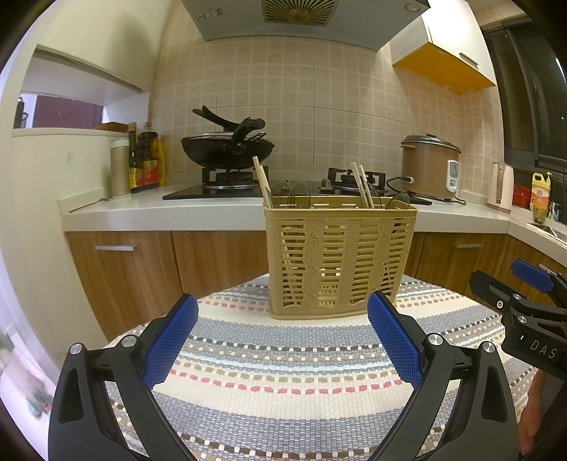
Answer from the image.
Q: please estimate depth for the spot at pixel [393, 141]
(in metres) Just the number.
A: 0.939
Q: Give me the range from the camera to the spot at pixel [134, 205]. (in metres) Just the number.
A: 0.438
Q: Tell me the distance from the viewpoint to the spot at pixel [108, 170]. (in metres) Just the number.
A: 0.589
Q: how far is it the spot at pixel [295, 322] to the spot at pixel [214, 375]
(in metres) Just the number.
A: 0.125
